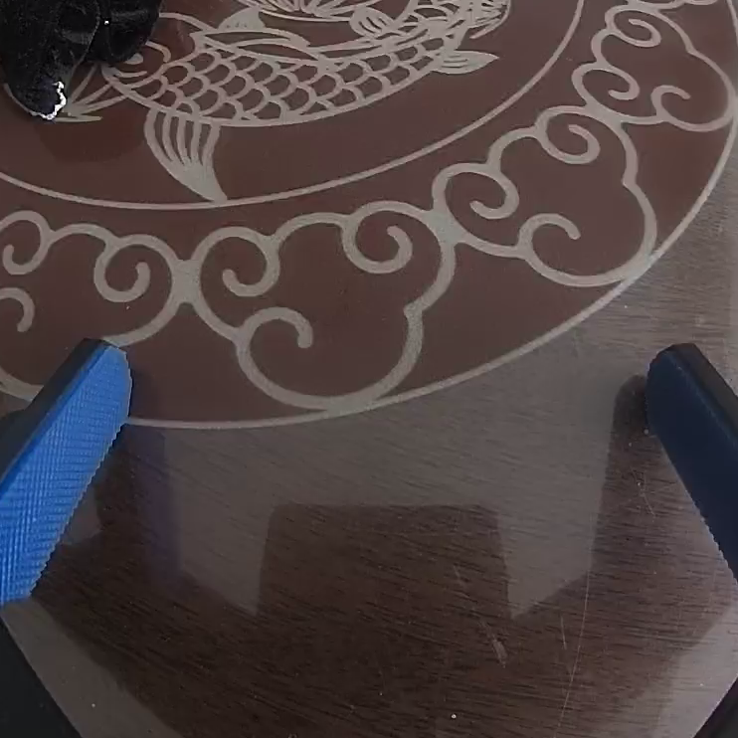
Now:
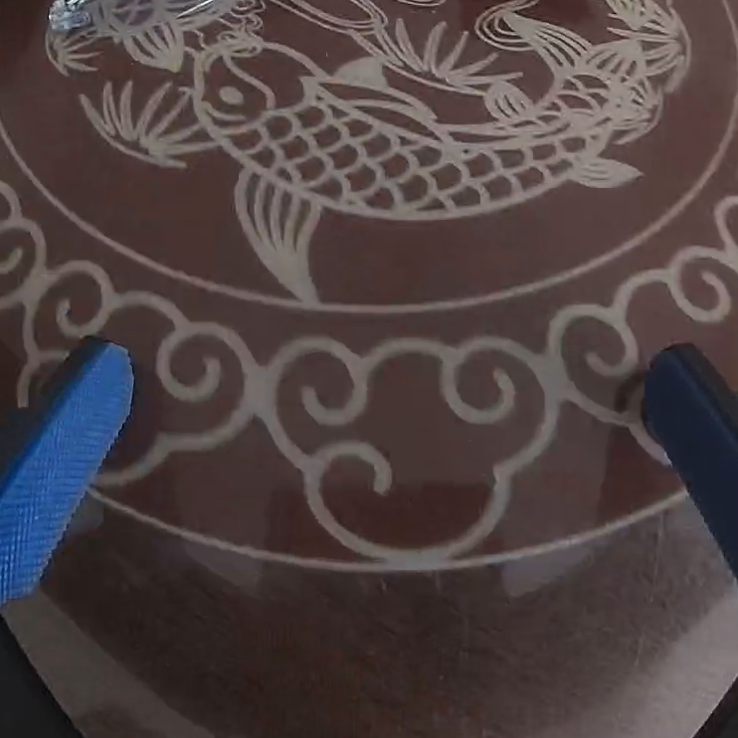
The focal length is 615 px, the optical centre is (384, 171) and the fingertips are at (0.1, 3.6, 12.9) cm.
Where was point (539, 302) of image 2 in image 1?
[420, 168]
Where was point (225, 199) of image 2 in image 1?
[137, 136]
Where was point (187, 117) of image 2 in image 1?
[97, 82]
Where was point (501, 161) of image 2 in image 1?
[370, 66]
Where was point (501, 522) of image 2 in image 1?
[421, 356]
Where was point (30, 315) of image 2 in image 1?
out of view
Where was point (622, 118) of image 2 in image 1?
[474, 19]
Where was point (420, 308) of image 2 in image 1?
[315, 189]
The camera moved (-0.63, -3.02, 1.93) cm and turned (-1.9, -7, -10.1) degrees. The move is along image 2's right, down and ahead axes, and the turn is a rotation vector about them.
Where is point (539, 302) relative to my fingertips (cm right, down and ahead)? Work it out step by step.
Same point in image 1: (420, 168)
Lens distortion: small
Without the rotation = (420, 168) rotated by (1.9, 7, 10.1) degrees = (498, 161)
Disparity in y = 161 - 302 = -141 px
Pixels from centre = 161 - 171 = -10 px
Depth = (focal length * move down - pixels from centre * move ahead) / disparity = (615 * (-3.02) - (-10) * 1.93) / (-141) = (-1857.3 - (-19.3)) / (-141) = -1838 / (-141) = 13.0 cm
Right of the camera ~ 3.4 cm
Down from the camera ~ 2.9 cm
From the fingertips = (right, down, depth) - fingertips = (3.4, 2.9, 13.0) - (0.1, 3.6, 12.9) = (3.3, -0.7, 0.1) cm
Is that point where the fingertips would close? maybe
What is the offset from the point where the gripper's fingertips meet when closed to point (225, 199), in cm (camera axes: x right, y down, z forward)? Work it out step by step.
Same point in image 1: (137, 136)
Lens distortion: small
Without the rotation = (137, 136) rotated by (1.9, 7, 10.1) degrees = (231, 83)
Disparity in y = 83 - 199 = -116 px
Pixels from centre = 83 - 171 = -88 px
Depth = (focal length * move down - pixels from centre * move ahead) / disparity = (615 * (-3.02) - (-88) * 1.93) / (-116) = (-1857.3 - (-169.84)) / (-116) = -1687.46 / (-116) = 14.5 cm
Right of the camera = (x - centre x) * depth / focal length = (225 - 384) * 14.5 / 615 = -3.7 cm
Down from the camera = (y - centre y) * depth / focal length = (199 - 171) * 14.5 / 615 = 0.7 cm
From the fingertips = (right, down, depth) - fingertips = (-3.7, 0.7, 14.5) - (0.1, 3.6, 12.9) = (-3.8, -2.9, 1.6) cm
Is that point where the fingertips would close? no
